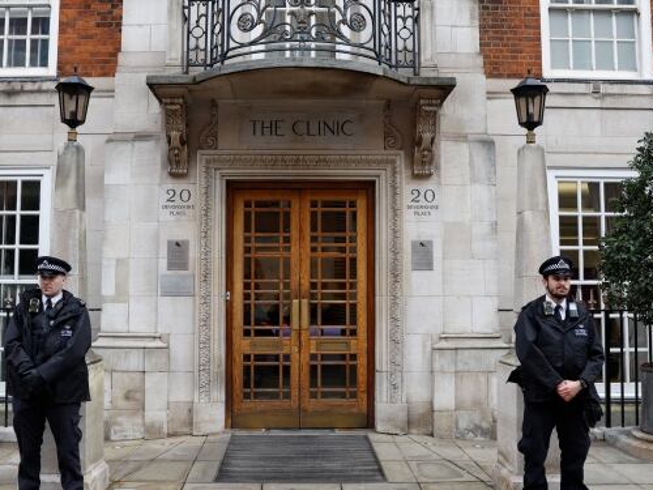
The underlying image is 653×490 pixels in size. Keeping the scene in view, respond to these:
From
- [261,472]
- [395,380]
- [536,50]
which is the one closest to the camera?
[261,472]

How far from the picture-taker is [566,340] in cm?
533

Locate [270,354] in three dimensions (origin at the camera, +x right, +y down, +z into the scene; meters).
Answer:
(-0.70, 1.38, 8.59)

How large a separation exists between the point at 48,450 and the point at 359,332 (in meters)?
4.16

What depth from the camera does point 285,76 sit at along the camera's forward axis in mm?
7887

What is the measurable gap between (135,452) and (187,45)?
4.84 meters

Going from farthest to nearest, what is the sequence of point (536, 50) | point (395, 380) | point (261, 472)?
1. point (536, 50)
2. point (395, 380)
3. point (261, 472)

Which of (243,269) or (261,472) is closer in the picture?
(261,472)

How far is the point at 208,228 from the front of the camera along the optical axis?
334 inches

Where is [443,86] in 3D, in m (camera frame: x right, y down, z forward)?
(1.38, -1.87, 8.23)

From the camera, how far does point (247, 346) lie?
860cm

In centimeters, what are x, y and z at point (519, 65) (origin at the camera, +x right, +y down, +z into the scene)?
(275, -256, 999)

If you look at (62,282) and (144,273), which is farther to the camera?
(144,273)

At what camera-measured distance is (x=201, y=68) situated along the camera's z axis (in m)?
8.60

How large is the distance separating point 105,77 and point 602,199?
7277mm

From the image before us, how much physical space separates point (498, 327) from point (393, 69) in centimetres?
342

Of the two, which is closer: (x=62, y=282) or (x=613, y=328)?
(x=62, y=282)

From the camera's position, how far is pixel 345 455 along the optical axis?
7407 mm

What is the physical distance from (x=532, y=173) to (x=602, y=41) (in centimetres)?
505

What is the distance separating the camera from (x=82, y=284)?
615 centimetres

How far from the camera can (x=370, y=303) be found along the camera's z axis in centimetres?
874

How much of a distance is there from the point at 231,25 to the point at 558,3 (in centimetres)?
485

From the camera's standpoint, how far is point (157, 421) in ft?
26.8
